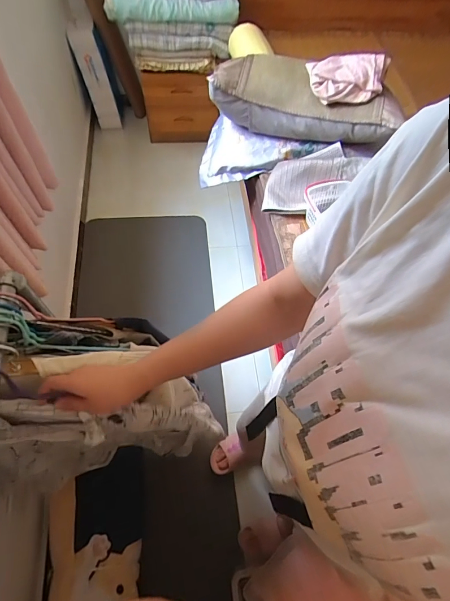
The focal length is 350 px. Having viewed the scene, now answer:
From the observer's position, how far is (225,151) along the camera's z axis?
129.5cm

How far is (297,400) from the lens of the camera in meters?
0.34

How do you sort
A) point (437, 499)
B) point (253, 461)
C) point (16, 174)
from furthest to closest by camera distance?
point (253, 461) → point (16, 174) → point (437, 499)

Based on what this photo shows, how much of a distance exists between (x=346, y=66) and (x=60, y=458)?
144.4cm

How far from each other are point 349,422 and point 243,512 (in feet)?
3.62

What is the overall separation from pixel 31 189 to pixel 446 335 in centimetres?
80.5

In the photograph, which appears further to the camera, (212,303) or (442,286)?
(212,303)

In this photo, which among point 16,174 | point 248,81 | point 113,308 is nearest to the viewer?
point 16,174

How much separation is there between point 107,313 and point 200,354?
1.43 metres

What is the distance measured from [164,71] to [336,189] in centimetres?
106.6

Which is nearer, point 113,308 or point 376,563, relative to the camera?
point 376,563

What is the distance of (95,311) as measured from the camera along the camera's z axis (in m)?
1.78

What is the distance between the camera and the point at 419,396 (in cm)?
24.1

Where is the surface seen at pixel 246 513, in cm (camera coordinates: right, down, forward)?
(7.1, 71.2, 119.0)

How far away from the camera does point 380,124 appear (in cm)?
112.8

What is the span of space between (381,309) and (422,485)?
119 mm

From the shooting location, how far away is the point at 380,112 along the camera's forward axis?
1.11 metres

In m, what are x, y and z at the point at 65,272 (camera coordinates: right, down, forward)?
(-0.725, -0.127, 1.609)

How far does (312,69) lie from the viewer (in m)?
1.13

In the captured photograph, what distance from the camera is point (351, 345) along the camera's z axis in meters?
0.28

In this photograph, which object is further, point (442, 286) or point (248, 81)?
point (248, 81)

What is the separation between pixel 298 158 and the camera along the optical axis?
3.921 ft

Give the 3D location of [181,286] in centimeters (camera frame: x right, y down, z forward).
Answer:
(-22.9, -7.5, 185.4)
